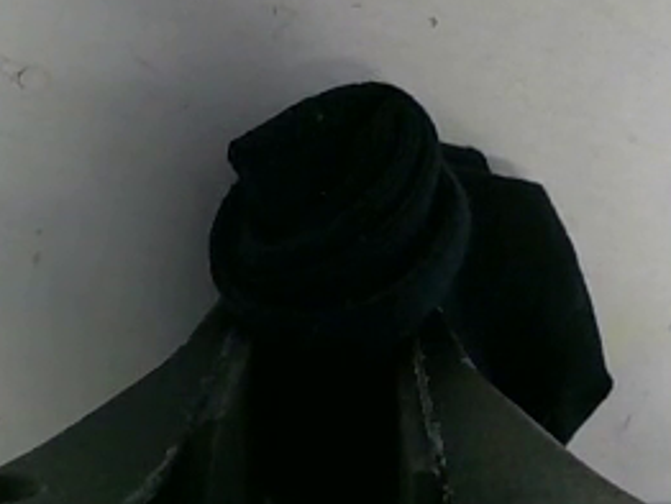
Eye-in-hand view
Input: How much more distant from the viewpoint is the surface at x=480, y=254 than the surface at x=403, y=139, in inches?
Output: 0.9
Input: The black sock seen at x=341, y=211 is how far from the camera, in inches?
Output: 5.3
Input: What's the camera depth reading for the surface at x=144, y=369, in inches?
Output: 6.3
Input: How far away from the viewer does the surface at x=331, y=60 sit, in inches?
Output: 5.7
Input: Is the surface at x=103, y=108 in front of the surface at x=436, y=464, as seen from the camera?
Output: no
